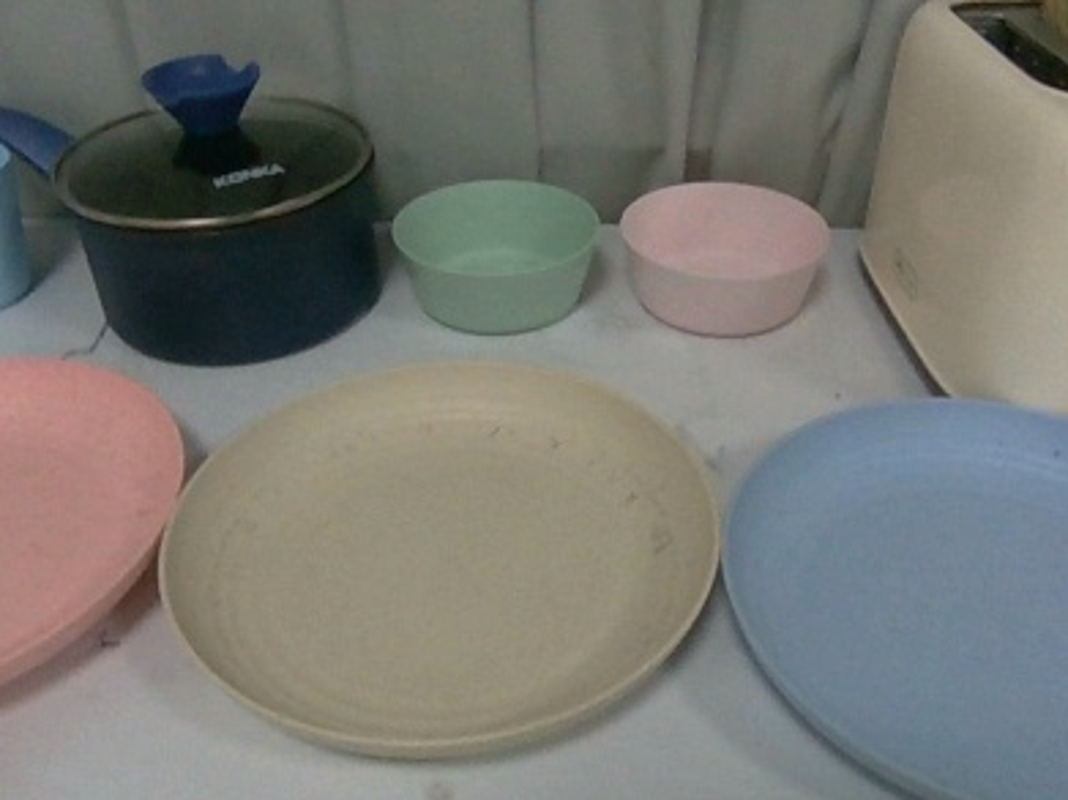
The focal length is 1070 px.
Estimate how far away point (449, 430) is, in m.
0.514
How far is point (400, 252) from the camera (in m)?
0.610
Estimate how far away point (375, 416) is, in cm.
51.1
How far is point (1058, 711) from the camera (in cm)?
39.2
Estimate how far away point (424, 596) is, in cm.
42.3
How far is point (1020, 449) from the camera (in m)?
0.498
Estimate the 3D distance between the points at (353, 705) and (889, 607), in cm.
21.7
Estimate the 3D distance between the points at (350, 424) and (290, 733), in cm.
17.4
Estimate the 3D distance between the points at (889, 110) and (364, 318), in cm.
32.6
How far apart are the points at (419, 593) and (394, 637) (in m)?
0.022
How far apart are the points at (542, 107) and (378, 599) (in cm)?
34.6
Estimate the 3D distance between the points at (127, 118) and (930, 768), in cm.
52.9
